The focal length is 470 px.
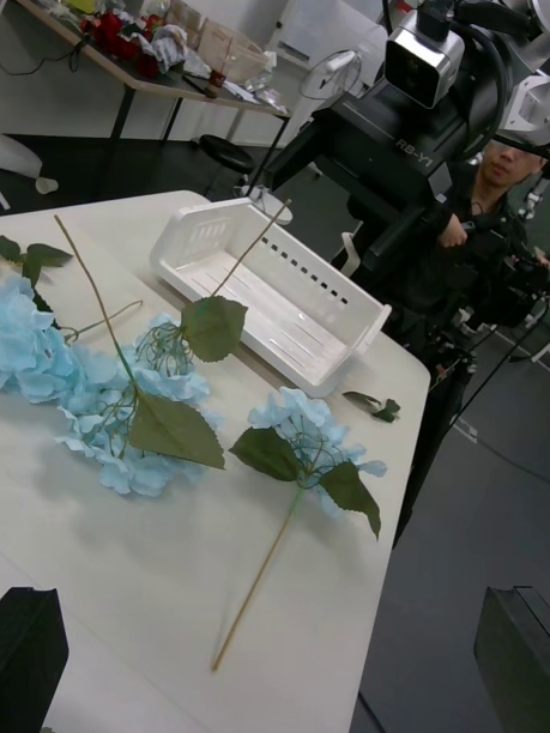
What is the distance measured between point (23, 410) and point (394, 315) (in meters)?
0.878

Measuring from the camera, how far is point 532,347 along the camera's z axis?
171.48 inches

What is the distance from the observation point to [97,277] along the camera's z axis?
2.321 feet

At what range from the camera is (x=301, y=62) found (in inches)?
148.10

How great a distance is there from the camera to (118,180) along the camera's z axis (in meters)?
2.687

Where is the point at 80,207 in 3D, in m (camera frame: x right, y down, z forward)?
(-0.343, -0.281, 0.823)

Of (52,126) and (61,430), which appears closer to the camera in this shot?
(61,430)

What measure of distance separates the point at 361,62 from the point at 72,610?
12.074ft

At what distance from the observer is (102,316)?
64.7cm

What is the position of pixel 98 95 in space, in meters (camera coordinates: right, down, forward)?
(-1.013, -1.564, 2.665)

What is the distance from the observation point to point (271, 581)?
19.19 inches

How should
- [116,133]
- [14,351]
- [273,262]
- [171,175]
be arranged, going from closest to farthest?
[14,351], [273,262], [116,133], [171,175]

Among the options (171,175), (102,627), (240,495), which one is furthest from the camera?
(171,175)

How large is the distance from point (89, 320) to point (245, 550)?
36.3 centimetres

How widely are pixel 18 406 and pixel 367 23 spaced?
3719 mm

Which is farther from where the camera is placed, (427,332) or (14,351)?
(427,332)

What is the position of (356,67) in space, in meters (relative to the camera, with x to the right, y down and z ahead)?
(0.569, -2.091, 3.239)

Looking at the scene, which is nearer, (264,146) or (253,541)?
(253,541)

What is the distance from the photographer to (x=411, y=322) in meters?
1.115

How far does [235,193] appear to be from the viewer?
352.1cm

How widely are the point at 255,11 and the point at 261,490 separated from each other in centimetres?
374.5

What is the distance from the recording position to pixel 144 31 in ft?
6.481

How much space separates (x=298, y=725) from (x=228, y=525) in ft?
0.618
